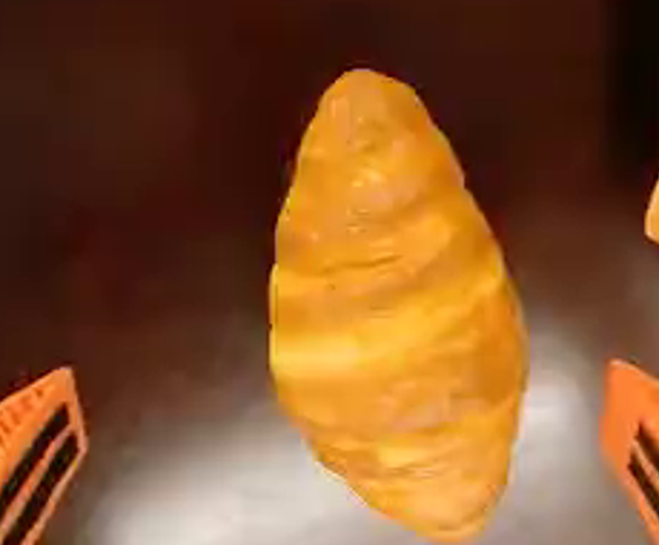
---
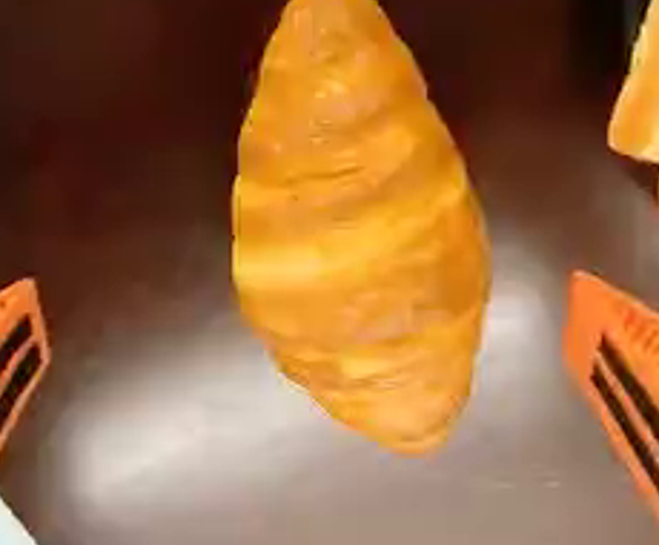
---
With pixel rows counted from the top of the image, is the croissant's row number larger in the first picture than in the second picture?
yes
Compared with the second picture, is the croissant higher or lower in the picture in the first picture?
lower
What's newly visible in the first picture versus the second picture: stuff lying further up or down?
up
